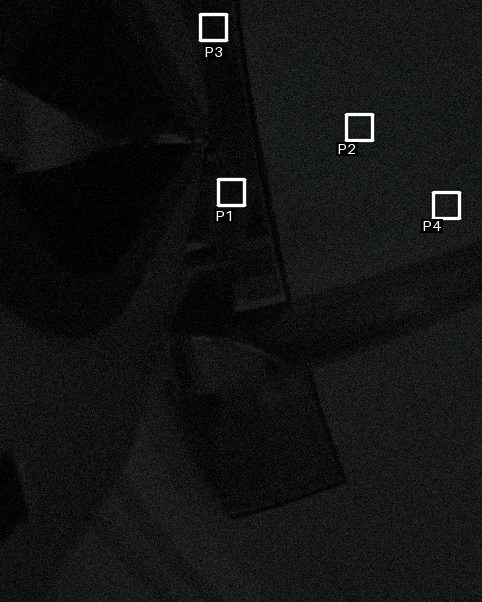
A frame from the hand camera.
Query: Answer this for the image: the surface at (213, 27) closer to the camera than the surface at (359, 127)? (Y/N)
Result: Y
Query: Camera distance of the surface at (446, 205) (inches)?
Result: 6.2 inches
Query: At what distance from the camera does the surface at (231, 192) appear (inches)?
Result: 5.8 inches
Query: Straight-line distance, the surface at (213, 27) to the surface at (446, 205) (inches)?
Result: 6.3 inches
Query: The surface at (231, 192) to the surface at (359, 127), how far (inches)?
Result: 2.9 inches
